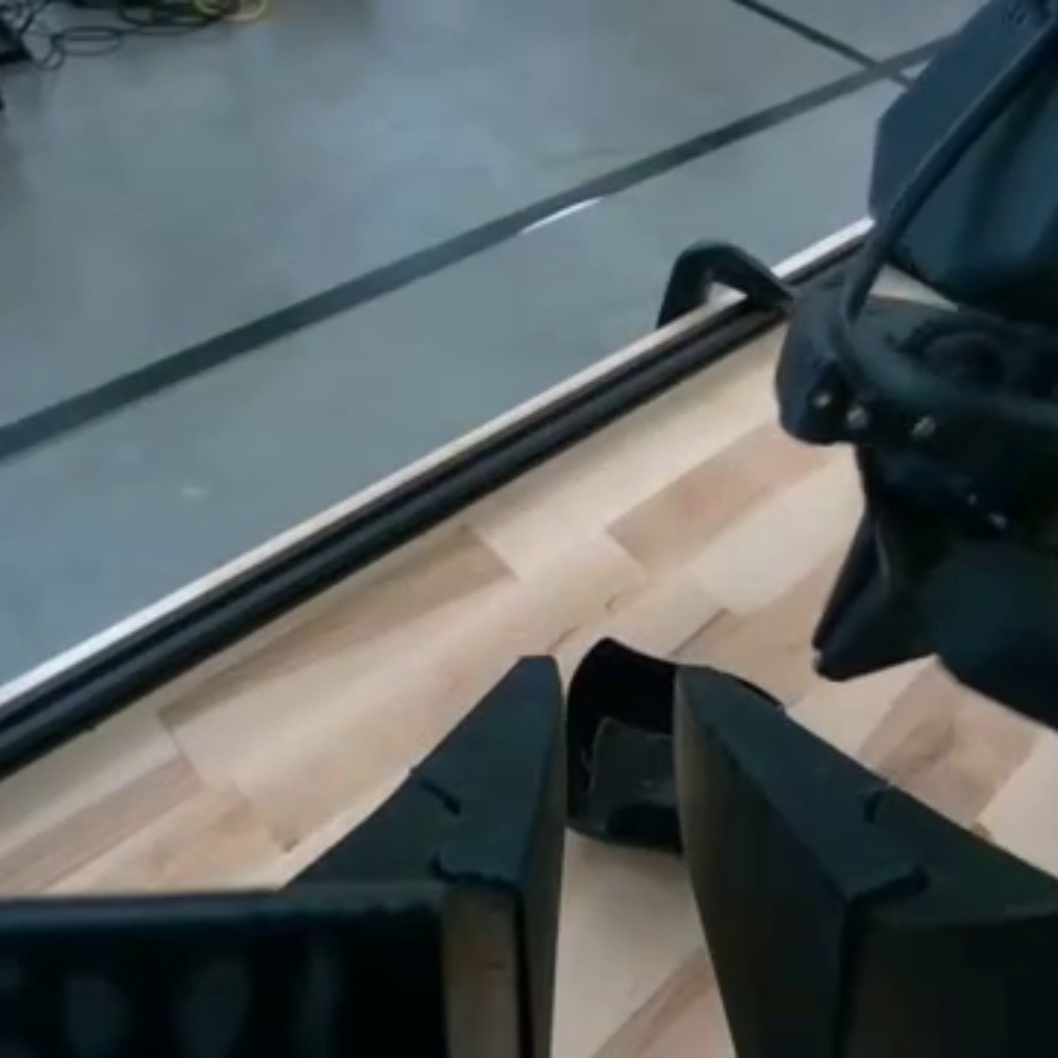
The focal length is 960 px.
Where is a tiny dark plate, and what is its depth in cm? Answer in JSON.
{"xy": [615, 762], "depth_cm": 39.4}
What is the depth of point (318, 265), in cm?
201.2
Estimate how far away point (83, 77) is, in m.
2.40
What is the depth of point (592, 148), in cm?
243.5
